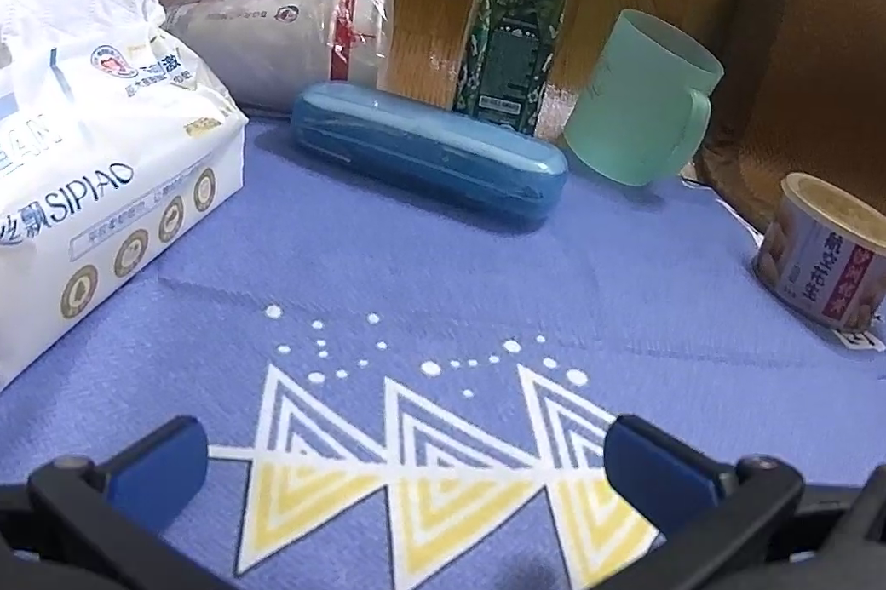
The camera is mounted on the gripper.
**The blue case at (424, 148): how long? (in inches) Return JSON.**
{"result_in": 5.6}

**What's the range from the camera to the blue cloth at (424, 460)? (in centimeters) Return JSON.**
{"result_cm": 17.2}

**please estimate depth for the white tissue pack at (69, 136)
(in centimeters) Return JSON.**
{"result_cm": 17.0}

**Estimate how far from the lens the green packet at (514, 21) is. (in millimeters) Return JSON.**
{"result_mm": 310}

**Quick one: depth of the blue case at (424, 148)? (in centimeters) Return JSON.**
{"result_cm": 30.0}

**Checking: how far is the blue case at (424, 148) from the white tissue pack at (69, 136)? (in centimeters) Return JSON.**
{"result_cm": 17.1}

